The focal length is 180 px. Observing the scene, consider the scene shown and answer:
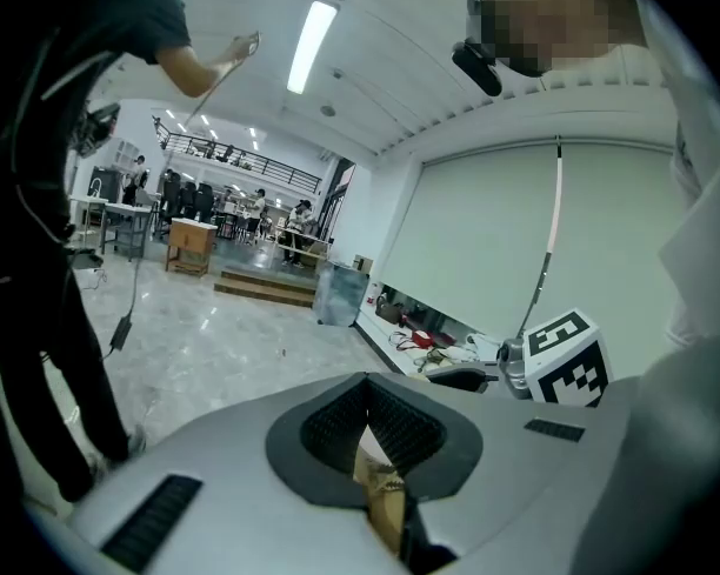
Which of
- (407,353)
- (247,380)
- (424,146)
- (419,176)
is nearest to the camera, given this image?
(247,380)

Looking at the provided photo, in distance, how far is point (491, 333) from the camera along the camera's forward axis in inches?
47.18

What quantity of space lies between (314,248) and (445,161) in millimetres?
2869

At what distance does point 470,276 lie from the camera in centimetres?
142.1

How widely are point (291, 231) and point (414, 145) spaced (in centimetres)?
224.7

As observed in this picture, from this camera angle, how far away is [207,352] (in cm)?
103.8

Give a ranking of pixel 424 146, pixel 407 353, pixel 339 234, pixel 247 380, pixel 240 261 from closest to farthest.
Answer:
pixel 247 380, pixel 407 353, pixel 424 146, pixel 240 261, pixel 339 234

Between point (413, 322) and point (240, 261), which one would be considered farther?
point (240, 261)

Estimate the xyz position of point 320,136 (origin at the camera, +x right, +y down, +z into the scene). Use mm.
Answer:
(-651, -2455, 2362)

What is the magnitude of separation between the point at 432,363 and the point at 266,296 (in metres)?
2.149

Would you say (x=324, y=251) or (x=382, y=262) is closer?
(x=382, y=262)

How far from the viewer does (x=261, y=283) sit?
2.478 metres

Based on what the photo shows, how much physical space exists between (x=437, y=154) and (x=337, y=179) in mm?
3400

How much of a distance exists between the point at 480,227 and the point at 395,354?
1458 millimetres

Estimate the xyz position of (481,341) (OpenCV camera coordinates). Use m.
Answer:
(0.841, 0.377, 1.062)

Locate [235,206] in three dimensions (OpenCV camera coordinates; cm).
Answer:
(-324.3, -211.8, 388.7)

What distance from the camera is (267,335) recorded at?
5.127 feet

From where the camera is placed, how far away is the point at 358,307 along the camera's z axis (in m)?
2.381

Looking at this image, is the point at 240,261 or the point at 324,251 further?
the point at 324,251

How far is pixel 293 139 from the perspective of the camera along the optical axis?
3948 mm

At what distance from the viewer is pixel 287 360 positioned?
52.99 inches

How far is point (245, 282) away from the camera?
2289mm

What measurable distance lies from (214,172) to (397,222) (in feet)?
18.297
